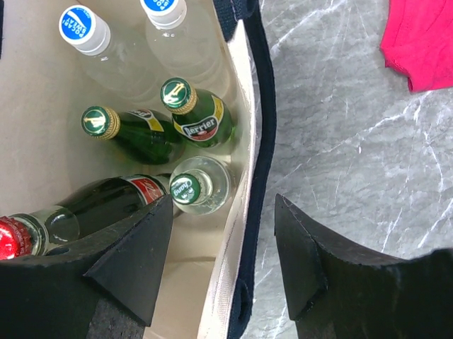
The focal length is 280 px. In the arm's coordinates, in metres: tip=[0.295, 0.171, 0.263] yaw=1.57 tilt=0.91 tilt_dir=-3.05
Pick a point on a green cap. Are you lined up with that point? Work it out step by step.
Green cap: pixel (185, 186)
Going straight down, the gripper lands at: (249, 185)
Error right in the image ≈ -0.045 m
Error up in the image ≈ 0.004 m
Image right, in the arm's axes = (cos(yaw), sin(yaw)) = (cos(1.57), sin(1.57)) = (0.001, 1.000)
Image up, in the arm's axes = (-sin(yaw), cos(yaw)) = (-1.000, 0.001)
Move = error right × image right + error up × image up = -0.045 × (0.001, 1.000) + 0.004 × (-1.000, 0.001) = (-0.004, -0.045) m
Goal = tip + move = (0.295, 0.171) + (-0.004, -0.045) = (0.291, 0.126) m
Length of the move = √((-0.004)² + (-0.045)²) = 0.045 m
Lined up (within 0.02 m)? 0.045 ≥ 0.02, so no
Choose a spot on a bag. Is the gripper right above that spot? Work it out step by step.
Bag: pixel (61, 86)
Going straight down, the gripper lands at: (249, 185)
Error right in the image ≈ -0.150 m
Error up in the image ≈ 0.090 m
Image right, in the arm's axes = (cos(yaw), sin(yaw)) = (cos(1.57), sin(1.57)) = (0.001, 1.000)
Image up, in the arm's axes = (-sin(yaw), cos(yaw)) = (-1.000, 0.001)
Move = error right × image right + error up × image up = -0.150 × (0.001, 1.000) + 0.090 × (-1.000, 0.001) = (-0.090, -0.150) m
Goal = tip + move = (0.295, 0.171) + (-0.090, -0.150) = (0.205, 0.021) m
Length of the move = √((-0.090)² + (-0.150)²) = 0.175 m
Lined up (within 0.02 m)? 0.175 ≥ 0.02, so no
